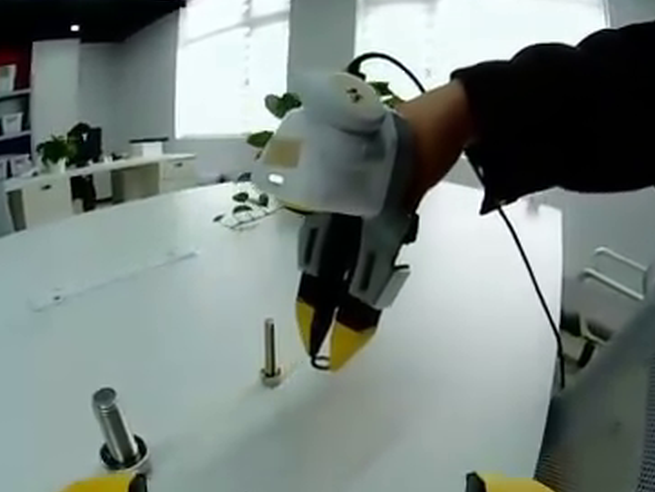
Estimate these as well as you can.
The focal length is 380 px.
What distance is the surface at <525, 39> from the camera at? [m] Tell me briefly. 2.22 meters.
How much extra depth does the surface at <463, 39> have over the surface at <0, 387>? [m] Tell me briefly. 2.25 meters, approximately.
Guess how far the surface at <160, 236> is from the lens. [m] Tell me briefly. I'd say 0.75 meters.
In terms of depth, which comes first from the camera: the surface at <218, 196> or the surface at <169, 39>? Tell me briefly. Going with the surface at <218, 196>.
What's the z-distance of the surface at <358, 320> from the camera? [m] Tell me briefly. About 0.25 meters.
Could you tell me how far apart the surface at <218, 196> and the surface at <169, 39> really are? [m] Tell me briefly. They're about 4.65 meters apart.
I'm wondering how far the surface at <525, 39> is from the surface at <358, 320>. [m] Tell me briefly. roughly 2.89 meters
